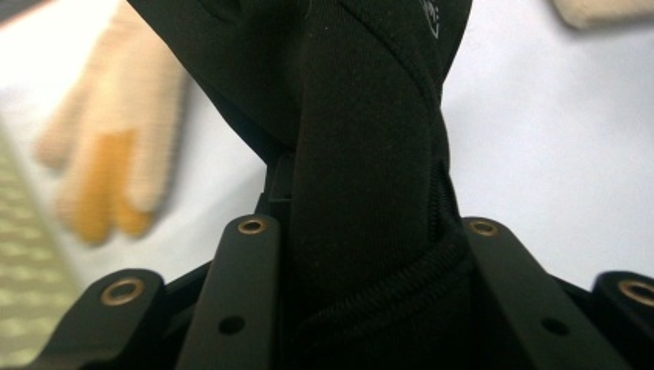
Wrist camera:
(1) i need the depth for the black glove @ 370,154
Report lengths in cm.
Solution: 6.8 cm
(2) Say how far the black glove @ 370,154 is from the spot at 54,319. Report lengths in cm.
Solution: 18.1 cm
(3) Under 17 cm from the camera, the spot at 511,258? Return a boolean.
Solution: true
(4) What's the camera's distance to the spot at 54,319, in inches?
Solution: 6.3 in
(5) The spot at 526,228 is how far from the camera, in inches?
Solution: 7.6 in
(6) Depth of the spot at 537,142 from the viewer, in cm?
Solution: 21.1 cm
